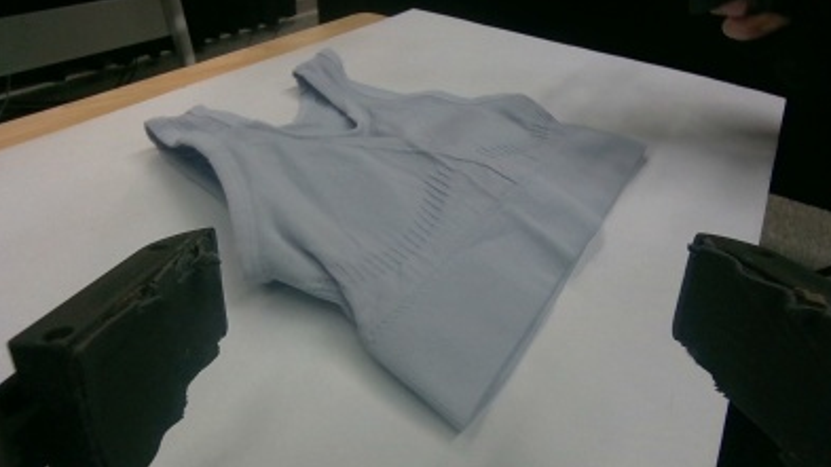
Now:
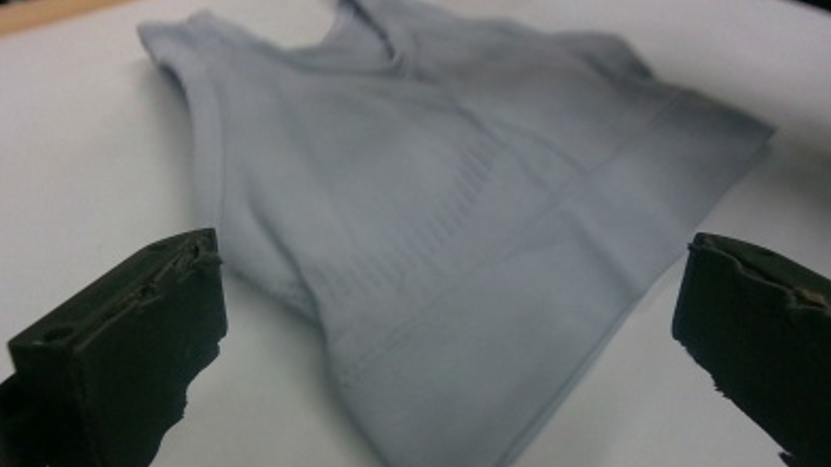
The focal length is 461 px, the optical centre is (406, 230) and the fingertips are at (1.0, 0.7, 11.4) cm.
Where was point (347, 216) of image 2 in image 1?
[351, 229]
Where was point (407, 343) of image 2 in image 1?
[412, 310]
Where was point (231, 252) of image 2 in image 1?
[270, 260]
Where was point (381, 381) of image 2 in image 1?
[399, 337]
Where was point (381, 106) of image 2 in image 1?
[358, 155]
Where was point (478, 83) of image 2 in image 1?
[425, 134]
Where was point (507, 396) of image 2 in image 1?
[491, 337]
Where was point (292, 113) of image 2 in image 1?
[294, 164]
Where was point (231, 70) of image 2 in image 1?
[240, 141]
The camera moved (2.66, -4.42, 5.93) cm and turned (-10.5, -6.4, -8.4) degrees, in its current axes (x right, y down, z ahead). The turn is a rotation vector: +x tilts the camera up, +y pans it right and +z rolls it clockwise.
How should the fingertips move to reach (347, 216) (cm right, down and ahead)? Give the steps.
In image 1: (351, 229)
Lens distortion: small
Without the rotation = (351, 229) rotated by (10.5, 6.4, 8.4) degrees = (409, 140)
Shift in y = 140 − 216 = -76 px
Pixels from centre = 140 − 230 = -90 px
Depth = (focal length × move down − pixels from centre × move ahead) ÷ shift = (461 × (-4.42) − (-90) × 5.93) ÷ (-76) = (-2037.62 − (-533.7)) ÷ (-76) = -1503.92 ÷ (-76) = 19.8 cm
Right of the camera = (x − centre x) × depth ÷ focal length = (347 − 406) × 19.8 ÷ 461 = -2.5 cm
Down from the camera = (y − centre y) × depth ÷ focal length = (216 − 230) × 19.8 ÷ 461 = -0.6 cm
Offset = (right, down, depth) − fingertips = (-2.5, -0.6, 19.8) − (1.0, 0.7, 11.4) = (-3.5, -1.3, 8.4) cm
Is that point where the fingertips would close? no
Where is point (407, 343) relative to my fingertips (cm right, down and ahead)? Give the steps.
In image 1: (412, 310)
Lens distortion: small
Without the rotation = (412, 310) rotated by (10.5, 6.4, 8.4) degrees = (458, 229)
Shift in y = 229 − 343 = -114 px
Pixels from centre = 229 − 230 = -1 px
Depth = (focal length × move down − pixels from centre × move ahead) ÷ shift = (461 × (-4.42) − (-1) × 5.93) ÷ (-114) = (-2037.62 − (-5.93)) ÷ (-114) = -2031.69 ÷ (-114) = 17.8 cm
Right of the camera = (x − centre x) × depth ÷ focal length = (407 − 406) × 17.8 ÷ 461 = 0.0 cm
Down from the camera = (y − centre y) × depth ÷ focal length = (343 − 230) × 17.8 ÷ 461 = 4.4 cm
Offset = (right, down, depth) − fingertips = (0.0, 4.4, 17.8) − (1.0, 0.7, 11.4) = (-1.0, 3.7, 6.4) cm
Is that point where the fingertips would close? no
